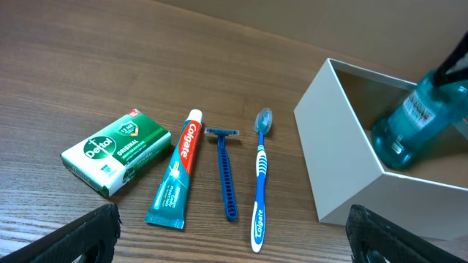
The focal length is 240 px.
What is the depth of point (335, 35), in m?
0.601
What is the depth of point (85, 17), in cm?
41.2
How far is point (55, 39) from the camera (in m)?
0.349
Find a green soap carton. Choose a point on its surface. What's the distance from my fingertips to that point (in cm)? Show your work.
Where the fingertips would meet: at (232, 216), depth ≈ 9.5 cm
Green soap carton: at (104, 160), depth ≈ 21.3 cm
Ahead = object depth - fingertip depth = 21.3 - 9.5 = 11.8 cm
Right of the fingertips ≈ -11.6 cm
Down from the fingertips ≈ -0.8 cm
Total distance = sqrt(ahead^2 + right^2 + down^2) = sqrt(11.8^2 + (-11.6)^2 + (-0.8)^2) = 16.6 cm
